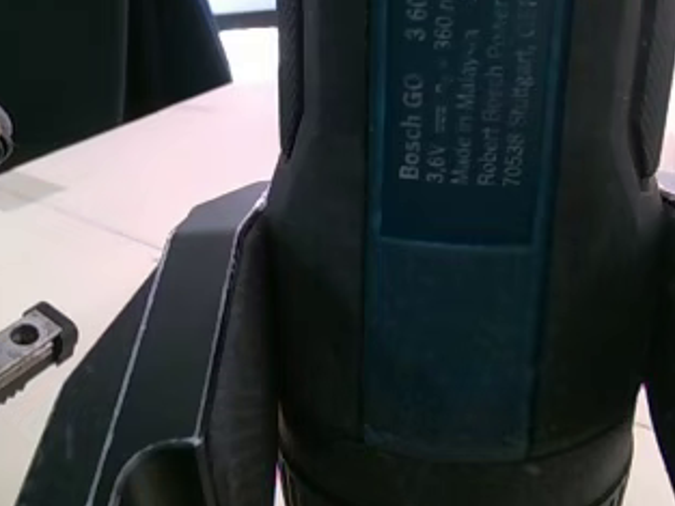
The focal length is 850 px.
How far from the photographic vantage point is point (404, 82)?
6.6 centimetres

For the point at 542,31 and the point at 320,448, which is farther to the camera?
the point at 320,448

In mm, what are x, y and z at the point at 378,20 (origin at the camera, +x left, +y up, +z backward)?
(-3, 18, -65)

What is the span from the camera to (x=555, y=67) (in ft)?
0.208

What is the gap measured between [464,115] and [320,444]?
36 millimetres

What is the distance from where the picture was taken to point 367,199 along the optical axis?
7.1cm

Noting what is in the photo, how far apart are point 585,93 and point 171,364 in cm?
3.8

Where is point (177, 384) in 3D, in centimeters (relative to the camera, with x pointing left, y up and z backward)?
(1.2, -1.0, -6.3)

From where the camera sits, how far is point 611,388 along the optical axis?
0.078m

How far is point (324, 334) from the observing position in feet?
0.258

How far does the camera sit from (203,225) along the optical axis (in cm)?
8.0

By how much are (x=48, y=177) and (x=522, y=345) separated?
623 mm

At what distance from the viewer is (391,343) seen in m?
0.076

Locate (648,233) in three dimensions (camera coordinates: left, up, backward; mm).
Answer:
(-27, 2, -73)

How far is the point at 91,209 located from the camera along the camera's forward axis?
0.573 meters

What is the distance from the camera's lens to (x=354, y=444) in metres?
0.081

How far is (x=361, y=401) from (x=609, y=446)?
2.4cm

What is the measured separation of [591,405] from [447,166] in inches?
1.06
